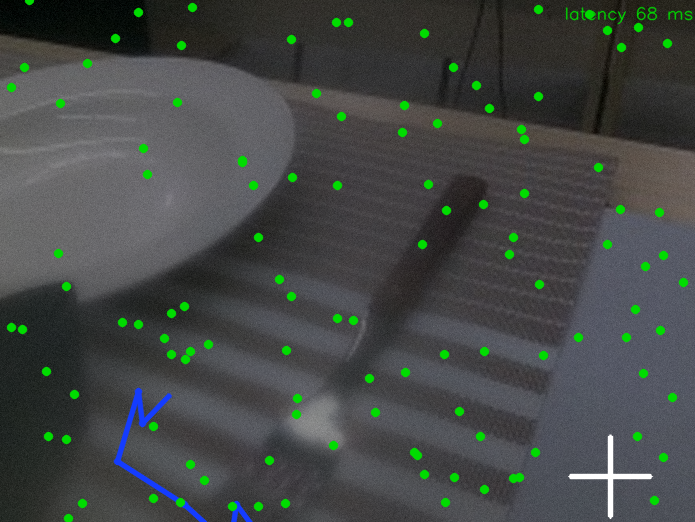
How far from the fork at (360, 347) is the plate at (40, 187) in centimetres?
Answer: 18.9 cm.
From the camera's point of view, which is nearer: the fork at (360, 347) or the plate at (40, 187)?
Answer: The fork.
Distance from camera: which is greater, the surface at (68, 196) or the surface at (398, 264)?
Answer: The surface at (68, 196).
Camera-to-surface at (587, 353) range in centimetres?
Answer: 24.4 cm.
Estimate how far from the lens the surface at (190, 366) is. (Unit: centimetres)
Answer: 24.8 cm.
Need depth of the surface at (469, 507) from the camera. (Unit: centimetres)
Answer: 20.0 cm.
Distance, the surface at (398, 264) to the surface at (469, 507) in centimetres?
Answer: 10.5 cm.
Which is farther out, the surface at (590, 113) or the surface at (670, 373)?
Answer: The surface at (590, 113).
